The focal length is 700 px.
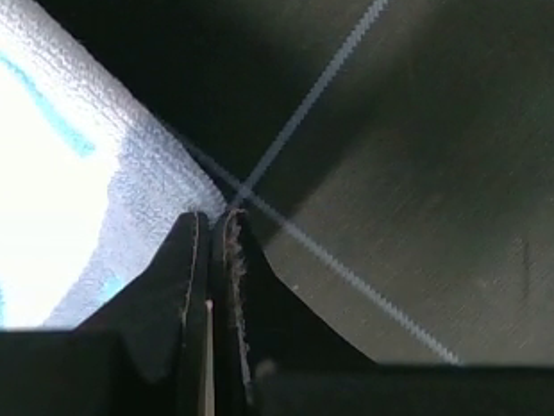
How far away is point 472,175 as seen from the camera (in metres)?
0.196

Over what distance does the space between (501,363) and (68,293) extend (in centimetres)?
13.6

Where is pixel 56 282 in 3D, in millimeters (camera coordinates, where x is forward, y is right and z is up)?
(233, -74, -25)

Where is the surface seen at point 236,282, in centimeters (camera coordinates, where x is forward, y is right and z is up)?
(10.5, -0.6, -1.1)

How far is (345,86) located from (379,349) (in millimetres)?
82

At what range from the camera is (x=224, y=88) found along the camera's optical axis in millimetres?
211

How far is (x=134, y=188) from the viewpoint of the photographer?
15.4 centimetres

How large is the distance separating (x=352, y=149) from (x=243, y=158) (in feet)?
0.113

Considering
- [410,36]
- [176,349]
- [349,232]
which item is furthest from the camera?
[349,232]

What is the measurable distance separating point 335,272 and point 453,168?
0.049 metres

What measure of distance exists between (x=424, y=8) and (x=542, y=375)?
0.539 ft

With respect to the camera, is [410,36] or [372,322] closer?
[410,36]

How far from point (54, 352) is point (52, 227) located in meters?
0.196

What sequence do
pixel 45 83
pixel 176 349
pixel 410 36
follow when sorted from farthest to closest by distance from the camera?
pixel 410 36
pixel 45 83
pixel 176 349

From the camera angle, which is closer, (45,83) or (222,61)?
(45,83)

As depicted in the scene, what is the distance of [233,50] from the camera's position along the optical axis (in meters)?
0.206

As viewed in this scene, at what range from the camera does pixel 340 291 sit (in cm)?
22.1

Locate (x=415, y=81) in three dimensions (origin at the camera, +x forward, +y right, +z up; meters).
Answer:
(0.193, 0.038, 0.035)

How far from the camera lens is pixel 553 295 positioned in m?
0.200

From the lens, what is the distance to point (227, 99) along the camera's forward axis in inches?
8.35

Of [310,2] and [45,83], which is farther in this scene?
[310,2]

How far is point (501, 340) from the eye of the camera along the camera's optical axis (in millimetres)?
209

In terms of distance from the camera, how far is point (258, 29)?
0.202 meters
